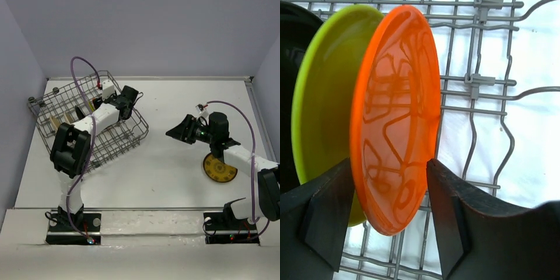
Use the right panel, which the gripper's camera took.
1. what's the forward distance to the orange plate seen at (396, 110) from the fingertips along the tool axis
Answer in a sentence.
The approach depth from the fingertips to the orange plate seen at (396, 110) is about 1 in.
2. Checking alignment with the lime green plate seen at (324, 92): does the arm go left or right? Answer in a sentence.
The lateral correction needed for the lime green plate seen at (324, 92) is to the left.
